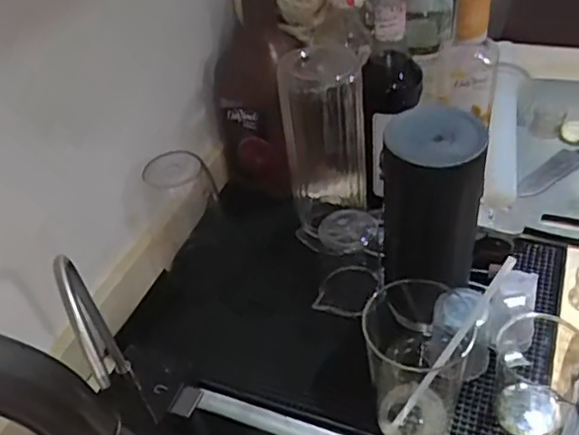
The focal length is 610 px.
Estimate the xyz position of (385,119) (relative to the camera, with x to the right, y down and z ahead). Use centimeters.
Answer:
(10.6, -10.8, 66.8)

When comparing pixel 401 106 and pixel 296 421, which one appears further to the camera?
pixel 401 106

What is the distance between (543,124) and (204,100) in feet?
1.491

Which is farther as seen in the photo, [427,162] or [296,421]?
[296,421]

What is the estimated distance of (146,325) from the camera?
0.644 meters

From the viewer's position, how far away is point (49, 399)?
239 millimetres

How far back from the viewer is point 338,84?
605mm

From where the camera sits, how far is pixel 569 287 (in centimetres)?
67.2

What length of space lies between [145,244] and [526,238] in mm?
438

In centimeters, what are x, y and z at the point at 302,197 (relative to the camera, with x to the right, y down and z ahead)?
(1.6, -2.5, 73.5)

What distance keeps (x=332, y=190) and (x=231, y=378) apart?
0.252m

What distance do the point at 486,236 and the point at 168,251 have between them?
1.170ft

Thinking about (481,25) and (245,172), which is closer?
(481,25)

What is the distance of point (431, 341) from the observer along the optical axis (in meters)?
0.618

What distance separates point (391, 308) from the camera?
24.99 inches

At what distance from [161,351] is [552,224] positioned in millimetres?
473

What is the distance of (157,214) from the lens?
0.649 m

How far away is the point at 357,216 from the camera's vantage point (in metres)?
0.657

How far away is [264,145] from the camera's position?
733 millimetres

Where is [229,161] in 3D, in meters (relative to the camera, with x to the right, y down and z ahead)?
(-0.079, -0.074, 0.799)

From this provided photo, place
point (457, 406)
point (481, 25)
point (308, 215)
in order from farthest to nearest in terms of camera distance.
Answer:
point (308, 215) > point (481, 25) > point (457, 406)

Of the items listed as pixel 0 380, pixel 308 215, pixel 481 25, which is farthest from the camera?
pixel 308 215

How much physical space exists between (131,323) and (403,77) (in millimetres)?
389
